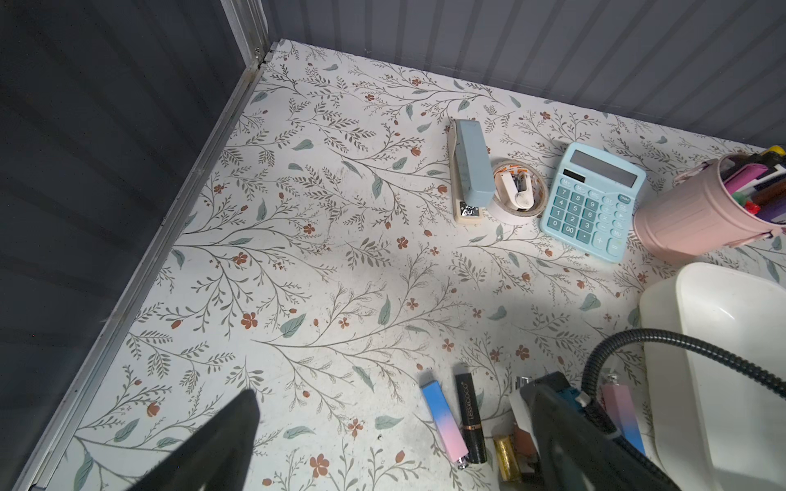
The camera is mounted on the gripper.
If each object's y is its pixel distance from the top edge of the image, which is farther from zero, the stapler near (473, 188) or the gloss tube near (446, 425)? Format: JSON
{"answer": "the gloss tube"}
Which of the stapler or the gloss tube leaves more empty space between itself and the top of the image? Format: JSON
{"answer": "the gloss tube"}
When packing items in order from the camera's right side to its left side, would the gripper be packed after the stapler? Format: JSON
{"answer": "yes"}
